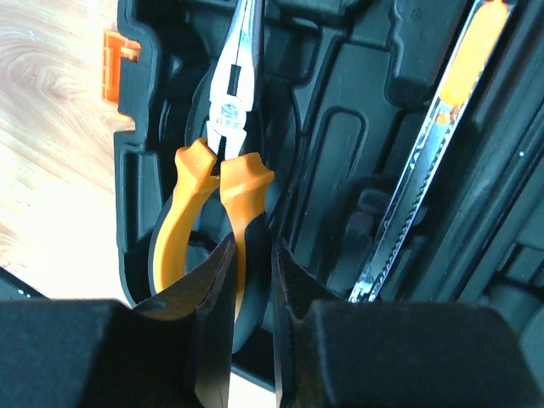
1. Could you check if the pliers at x=225, y=111 is closer to the camera than 0.058 m? Return a boolean.
false
2. Could you check if the orange strip at x=442, y=119 is closer to the camera than 0.2 m? Return a boolean.
true
3. Could you check if point x=320, y=292 is closer to the camera than 0.06 m? Return a boolean.
false
4. Could you check if point x=169, y=82 is closer to the camera than 0.09 m? Return a boolean.
false
5. Could you check if point x=456, y=200 is closer to the camera than 0.21 m? Return a boolean.
true
6. Could you check if point x=234, y=167 is closer to the camera than 0.24 m? Return a boolean.
true
7. Compared with point x=106, y=99, is point x=239, y=150 closer to the camera? Return a boolean.
true
8. Looking at this photo, what's the depth of point x=174, y=133? Use m.
0.153
